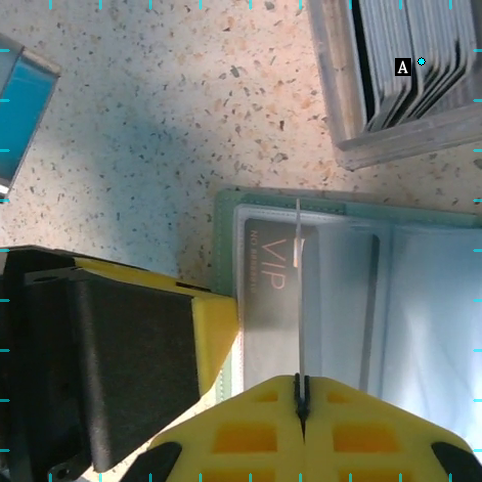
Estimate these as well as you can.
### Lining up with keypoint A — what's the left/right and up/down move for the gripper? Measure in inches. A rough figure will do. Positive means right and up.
(+1, +3)

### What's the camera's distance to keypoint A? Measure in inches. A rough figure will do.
3

